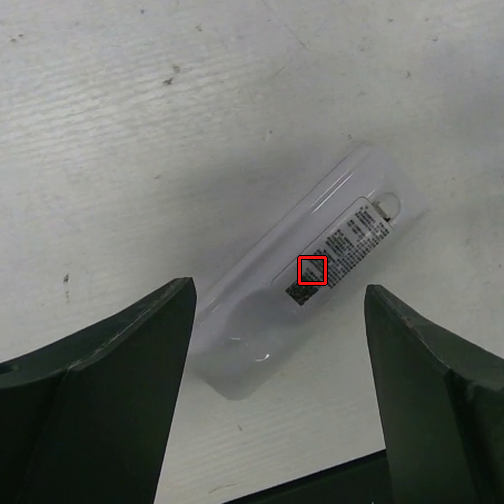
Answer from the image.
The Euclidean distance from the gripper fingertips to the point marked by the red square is 44 millimetres.
